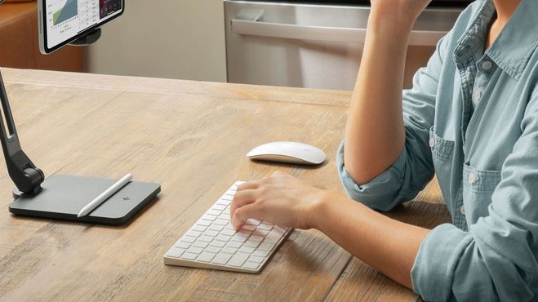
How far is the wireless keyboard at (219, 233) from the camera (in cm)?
130.7
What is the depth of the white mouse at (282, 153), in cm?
158.7
